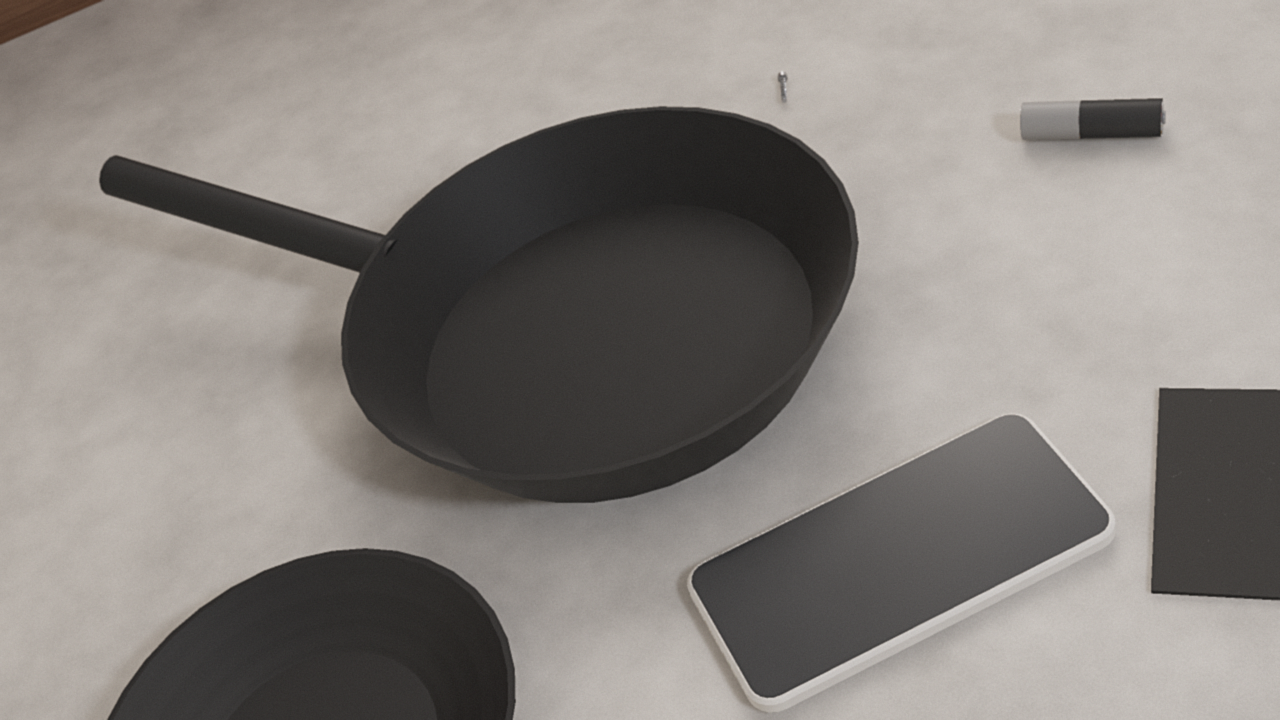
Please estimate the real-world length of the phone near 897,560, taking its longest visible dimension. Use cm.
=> Roughly 15.6 cm.
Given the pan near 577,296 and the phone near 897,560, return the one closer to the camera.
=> The phone.
